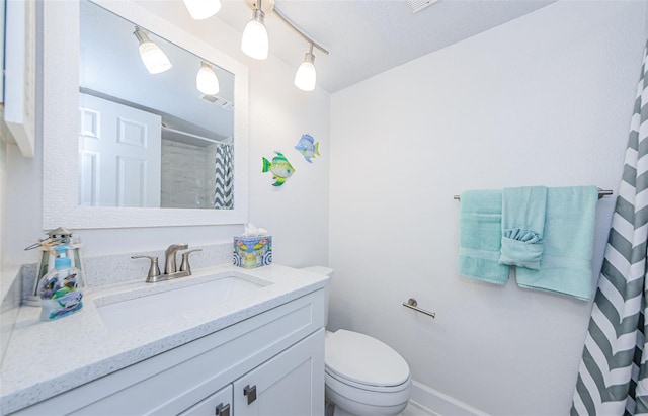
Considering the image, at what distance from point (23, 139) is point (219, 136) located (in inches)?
26.6

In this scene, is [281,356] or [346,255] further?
[346,255]

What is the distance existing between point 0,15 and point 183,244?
0.79 meters

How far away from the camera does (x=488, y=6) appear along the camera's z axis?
3.61 feet

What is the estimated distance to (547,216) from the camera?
3.43 ft

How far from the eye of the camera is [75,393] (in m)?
0.43

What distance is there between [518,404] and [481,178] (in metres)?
1.12

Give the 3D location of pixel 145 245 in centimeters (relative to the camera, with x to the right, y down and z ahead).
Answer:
(-73, 15, 95)

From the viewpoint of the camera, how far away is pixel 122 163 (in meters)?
0.90

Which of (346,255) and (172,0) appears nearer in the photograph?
(172,0)

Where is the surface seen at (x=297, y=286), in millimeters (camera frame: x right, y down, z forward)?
(-103, 303, 896)

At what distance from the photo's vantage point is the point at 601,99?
993 millimetres

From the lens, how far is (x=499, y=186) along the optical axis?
3.96 ft

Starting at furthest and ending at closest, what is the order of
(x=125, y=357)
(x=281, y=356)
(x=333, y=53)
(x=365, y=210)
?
(x=365, y=210)
(x=333, y=53)
(x=281, y=356)
(x=125, y=357)

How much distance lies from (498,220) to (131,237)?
1.64 meters

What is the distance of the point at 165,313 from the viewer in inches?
35.0

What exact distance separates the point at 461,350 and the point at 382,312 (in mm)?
483

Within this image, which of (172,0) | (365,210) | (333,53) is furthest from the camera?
(365,210)

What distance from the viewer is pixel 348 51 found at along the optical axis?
1.41 m

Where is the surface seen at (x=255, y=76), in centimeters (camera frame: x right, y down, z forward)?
(-40, -77, 136)

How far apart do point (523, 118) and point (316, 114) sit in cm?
124

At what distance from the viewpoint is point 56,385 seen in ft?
1.32

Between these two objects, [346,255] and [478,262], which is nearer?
[478,262]
